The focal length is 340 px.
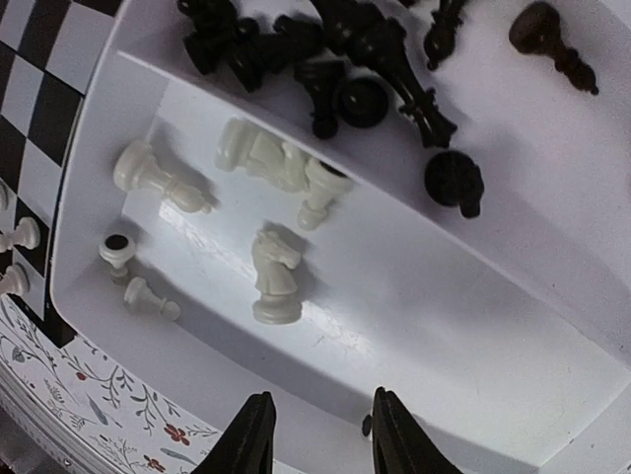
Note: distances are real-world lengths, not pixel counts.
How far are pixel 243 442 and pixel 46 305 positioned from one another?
0.146 m

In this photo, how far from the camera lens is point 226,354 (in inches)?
5.45

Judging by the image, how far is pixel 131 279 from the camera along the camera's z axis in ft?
0.413

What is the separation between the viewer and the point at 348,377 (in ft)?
0.431

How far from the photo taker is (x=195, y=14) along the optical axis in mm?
87

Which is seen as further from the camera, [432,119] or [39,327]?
[39,327]

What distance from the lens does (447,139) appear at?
9.0cm

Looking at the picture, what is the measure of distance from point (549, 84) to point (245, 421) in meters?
0.137

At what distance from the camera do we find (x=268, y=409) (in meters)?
0.086

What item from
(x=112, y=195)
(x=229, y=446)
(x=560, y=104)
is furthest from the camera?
(x=112, y=195)

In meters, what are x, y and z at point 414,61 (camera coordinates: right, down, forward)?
(0.030, -0.054, 0.092)

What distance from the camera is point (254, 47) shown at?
0.294 feet

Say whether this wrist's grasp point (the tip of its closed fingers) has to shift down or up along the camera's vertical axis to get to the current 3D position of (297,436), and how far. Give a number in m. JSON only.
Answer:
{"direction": "down", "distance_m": 0.033}

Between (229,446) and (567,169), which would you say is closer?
(229,446)

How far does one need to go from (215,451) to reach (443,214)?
95mm

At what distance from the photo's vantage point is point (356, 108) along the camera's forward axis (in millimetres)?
93

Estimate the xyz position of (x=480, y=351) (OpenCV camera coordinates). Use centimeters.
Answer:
(6.5, 4.6, 11.8)

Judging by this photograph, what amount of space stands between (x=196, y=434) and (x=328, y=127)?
0.181 metres

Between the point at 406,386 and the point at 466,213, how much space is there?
3.24 inches

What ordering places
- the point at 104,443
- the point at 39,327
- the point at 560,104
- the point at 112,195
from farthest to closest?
the point at 104,443, the point at 39,327, the point at 112,195, the point at 560,104

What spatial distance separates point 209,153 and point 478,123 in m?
0.092

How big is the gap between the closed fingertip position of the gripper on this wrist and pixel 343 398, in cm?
4.7

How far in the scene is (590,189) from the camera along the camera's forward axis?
0.305ft

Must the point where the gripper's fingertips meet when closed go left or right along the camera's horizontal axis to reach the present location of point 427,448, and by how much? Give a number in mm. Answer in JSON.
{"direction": "right", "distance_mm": 23}

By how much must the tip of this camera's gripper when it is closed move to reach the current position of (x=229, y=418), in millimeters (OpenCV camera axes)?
(-36, 19, 22)

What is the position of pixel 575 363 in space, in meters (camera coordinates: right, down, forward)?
(0.116, 0.058, 0.112)
